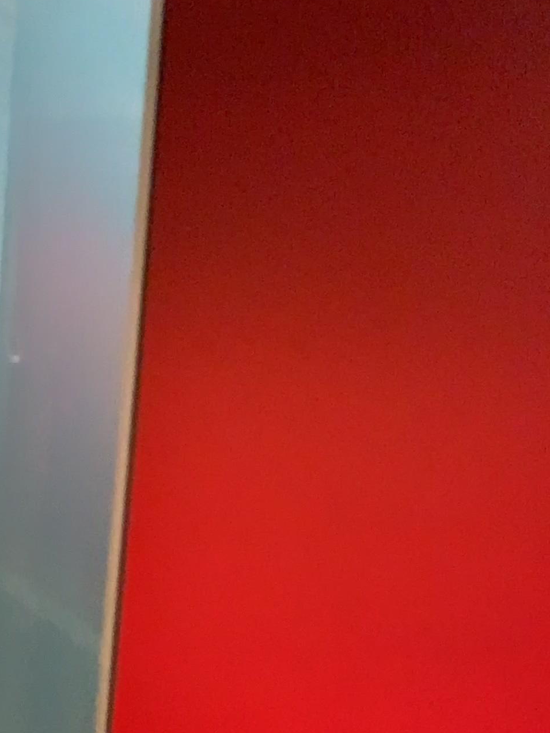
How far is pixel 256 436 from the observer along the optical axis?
70 cm

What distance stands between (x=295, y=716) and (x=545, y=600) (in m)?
0.23

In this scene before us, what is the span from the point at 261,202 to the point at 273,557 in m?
0.26

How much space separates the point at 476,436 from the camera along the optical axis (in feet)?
1.83

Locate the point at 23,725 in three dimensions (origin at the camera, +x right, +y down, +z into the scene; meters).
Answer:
(-0.32, 0.46, 1.23)

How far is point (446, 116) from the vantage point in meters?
0.57

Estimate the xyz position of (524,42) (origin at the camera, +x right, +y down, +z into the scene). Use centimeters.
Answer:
(14, -18, 52)

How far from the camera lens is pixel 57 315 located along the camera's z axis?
3.77 ft

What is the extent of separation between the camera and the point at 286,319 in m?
0.67

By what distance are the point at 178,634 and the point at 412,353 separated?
33 cm

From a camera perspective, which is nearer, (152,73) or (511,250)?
(511,250)

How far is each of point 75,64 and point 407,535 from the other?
0.74m

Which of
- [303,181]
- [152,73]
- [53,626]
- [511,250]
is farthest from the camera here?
[53,626]

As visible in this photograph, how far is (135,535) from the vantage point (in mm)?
816

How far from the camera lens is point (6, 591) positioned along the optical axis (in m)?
1.26

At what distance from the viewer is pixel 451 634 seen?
58cm

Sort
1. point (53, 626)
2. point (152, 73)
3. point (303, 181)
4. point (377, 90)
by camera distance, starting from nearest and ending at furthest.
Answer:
point (377, 90) < point (303, 181) < point (152, 73) < point (53, 626)

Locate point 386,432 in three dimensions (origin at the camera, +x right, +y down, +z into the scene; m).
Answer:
(0.07, 0.04, 0.61)

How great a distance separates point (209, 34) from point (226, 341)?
0.80ft

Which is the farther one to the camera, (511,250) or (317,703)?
(317,703)

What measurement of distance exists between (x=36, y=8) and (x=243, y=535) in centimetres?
77

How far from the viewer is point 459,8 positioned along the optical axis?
55cm
